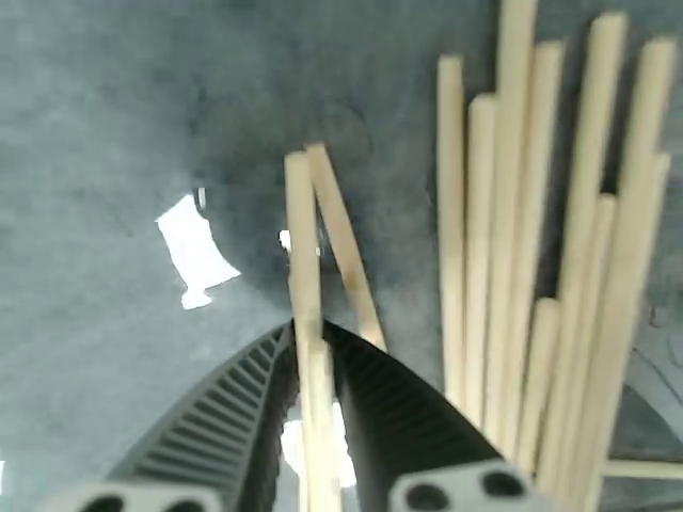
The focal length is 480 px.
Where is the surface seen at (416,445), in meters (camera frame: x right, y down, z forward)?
(0.014, 0.033, 0.085)

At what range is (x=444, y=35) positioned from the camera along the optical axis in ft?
0.310

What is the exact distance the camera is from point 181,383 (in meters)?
0.138

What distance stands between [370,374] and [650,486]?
0.160 m

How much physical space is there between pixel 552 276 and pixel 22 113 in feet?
0.422

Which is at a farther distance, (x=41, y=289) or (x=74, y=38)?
(x=41, y=289)

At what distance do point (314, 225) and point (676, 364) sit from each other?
5.00 inches

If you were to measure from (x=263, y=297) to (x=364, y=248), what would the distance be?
29mm

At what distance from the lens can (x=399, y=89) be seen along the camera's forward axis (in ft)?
0.325

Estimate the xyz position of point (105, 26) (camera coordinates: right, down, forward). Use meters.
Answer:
(-0.043, -0.042, 0.088)

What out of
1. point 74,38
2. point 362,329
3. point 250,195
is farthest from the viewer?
point 362,329

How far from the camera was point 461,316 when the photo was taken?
126mm

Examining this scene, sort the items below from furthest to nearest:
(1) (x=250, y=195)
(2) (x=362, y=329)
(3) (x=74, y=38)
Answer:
(2) (x=362, y=329), (1) (x=250, y=195), (3) (x=74, y=38)

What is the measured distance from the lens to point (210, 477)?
3.12 inches

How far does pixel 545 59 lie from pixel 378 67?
1.33 inches

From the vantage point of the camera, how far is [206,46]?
9.1 centimetres

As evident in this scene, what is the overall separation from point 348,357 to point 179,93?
0.220ft

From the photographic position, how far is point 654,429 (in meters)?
0.171

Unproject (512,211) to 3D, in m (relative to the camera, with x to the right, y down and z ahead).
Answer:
(0.040, -0.010, 0.111)

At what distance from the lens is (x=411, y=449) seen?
8.4 centimetres

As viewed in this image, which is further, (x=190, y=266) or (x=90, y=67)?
(x=190, y=266)

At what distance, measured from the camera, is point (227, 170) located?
105mm

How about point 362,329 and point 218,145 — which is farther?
point 362,329
